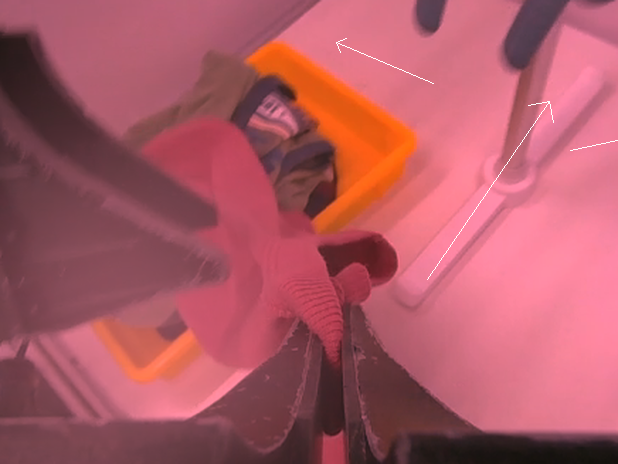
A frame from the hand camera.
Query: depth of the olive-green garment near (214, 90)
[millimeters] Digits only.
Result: 594
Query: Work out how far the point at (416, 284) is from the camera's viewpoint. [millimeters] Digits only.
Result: 544
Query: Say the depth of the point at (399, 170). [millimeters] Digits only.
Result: 617
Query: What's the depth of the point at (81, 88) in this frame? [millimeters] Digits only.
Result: 711
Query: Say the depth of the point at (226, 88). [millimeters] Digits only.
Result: 591
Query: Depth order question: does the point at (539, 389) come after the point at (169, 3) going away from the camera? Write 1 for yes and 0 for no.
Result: 0
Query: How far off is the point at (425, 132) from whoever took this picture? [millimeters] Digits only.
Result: 660
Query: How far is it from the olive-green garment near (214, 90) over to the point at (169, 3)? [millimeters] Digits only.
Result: 216
